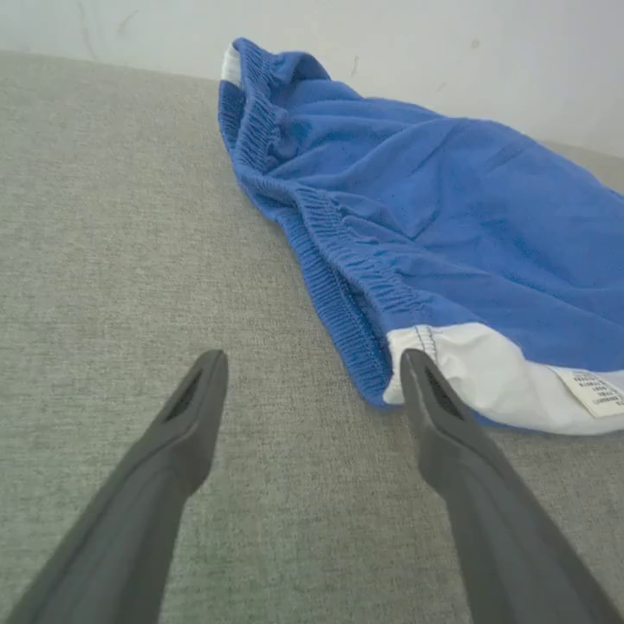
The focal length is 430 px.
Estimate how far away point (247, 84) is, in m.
0.216
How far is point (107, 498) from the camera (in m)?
0.064
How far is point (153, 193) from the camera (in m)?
0.209
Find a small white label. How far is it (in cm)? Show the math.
Position in the image: (599, 395)
Edge pixels: (549, 367), (623, 413)
Size in pixels = √((623 − 549)² + (413 − 367)²) = 87 px
True size ≈ 3.4 cm
Depth = focal length × true size / size in pixels = 430 × 3.4 / 87 = 16.8 cm
